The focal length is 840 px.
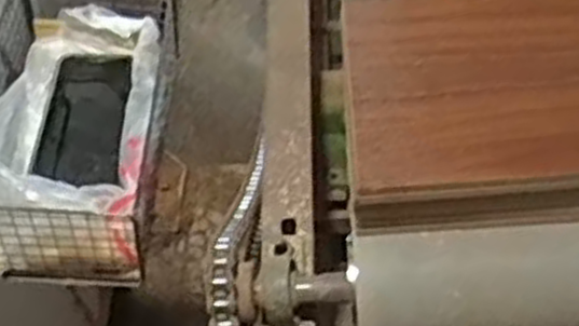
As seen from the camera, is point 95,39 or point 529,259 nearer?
point 529,259

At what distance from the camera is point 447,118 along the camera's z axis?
2.391 ft

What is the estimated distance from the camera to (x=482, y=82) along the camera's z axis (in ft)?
2.485

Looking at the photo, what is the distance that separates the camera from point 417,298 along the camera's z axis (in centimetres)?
70.2

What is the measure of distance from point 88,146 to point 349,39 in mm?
263

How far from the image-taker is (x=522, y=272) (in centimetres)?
70.6

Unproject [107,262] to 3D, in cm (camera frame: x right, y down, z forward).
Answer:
(-13.7, 7.6, 64.7)

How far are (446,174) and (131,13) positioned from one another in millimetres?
322

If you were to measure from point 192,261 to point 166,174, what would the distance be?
187 millimetres

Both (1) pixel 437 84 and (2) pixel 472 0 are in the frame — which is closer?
(1) pixel 437 84

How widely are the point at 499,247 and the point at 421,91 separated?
6.21 inches

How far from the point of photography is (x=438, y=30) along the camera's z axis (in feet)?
2.665

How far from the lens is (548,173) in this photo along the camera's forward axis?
682 millimetres

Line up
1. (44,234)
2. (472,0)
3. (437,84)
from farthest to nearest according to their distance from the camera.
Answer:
1. (472,0)
2. (437,84)
3. (44,234)

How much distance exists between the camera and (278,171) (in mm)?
897

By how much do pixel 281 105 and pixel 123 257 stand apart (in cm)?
35.1

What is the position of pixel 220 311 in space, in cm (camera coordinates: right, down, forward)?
(-5.9, 12.7, 72.1)

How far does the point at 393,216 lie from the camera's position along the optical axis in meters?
0.716

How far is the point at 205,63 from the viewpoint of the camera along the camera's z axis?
1.970 meters

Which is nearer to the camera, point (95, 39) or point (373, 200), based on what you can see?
point (373, 200)

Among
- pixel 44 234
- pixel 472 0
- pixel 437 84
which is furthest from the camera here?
pixel 472 0

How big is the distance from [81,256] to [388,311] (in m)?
0.252

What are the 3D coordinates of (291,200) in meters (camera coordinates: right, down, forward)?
(0.003, 0.039, 0.871)
